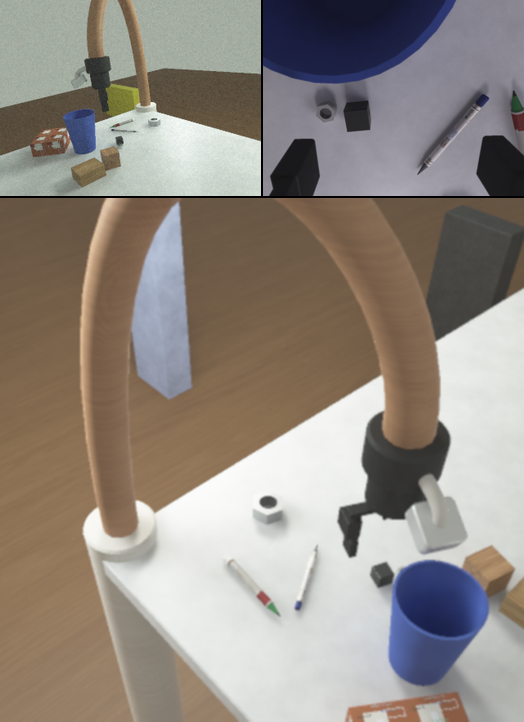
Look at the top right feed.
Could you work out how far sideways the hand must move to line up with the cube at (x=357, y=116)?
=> left 2.5 centimetres
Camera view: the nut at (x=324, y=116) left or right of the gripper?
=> left
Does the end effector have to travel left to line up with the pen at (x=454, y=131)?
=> no
